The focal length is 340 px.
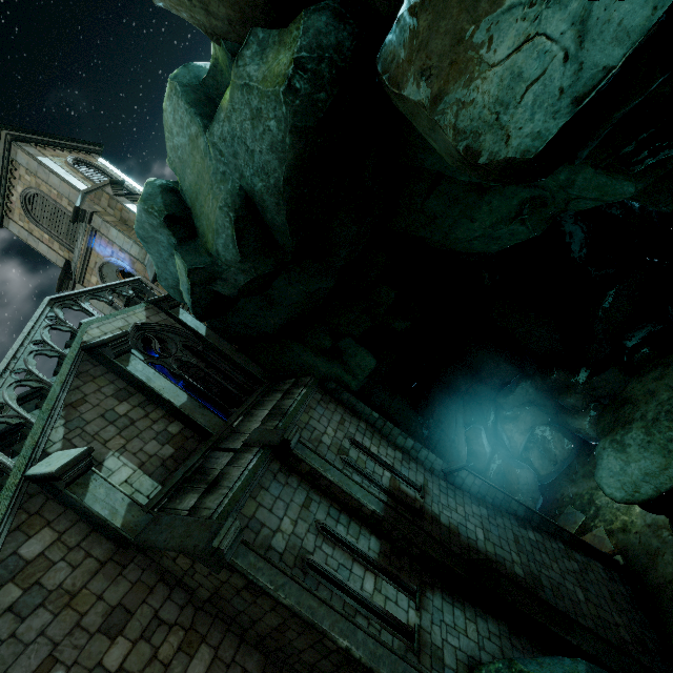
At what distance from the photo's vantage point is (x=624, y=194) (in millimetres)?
6660

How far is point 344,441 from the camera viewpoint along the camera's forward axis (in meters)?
11.2

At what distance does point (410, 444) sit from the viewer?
12.7 m

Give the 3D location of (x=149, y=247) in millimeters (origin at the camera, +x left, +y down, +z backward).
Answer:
(5174, -2463, -9328)

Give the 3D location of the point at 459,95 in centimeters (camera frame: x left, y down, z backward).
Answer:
(-157, -310, -432)

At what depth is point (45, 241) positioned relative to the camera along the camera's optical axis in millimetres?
18766

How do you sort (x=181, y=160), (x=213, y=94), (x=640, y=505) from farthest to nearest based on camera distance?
(x=640, y=505) > (x=181, y=160) > (x=213, y=94)

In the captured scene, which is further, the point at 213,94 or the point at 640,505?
the point at 640,505

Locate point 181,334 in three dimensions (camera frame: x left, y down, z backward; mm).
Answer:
(5643, -57, -12242)

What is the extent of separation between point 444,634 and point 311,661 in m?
3.48

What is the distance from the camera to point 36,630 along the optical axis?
5.34 m

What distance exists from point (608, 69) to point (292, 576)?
352 inches

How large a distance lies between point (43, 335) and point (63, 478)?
479 centimetres

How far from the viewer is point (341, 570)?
7746mm

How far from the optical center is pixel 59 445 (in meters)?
7.47

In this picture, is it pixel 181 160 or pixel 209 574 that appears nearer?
pixel 209 574

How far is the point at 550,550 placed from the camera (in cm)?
1202

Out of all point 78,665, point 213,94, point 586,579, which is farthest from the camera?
point 586,579

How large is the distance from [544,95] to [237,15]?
475 cm

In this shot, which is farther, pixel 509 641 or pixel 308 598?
pixel 509 641

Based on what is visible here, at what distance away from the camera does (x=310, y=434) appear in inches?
416

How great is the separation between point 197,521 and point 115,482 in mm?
2326

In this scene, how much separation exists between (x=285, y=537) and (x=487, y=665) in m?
5.26
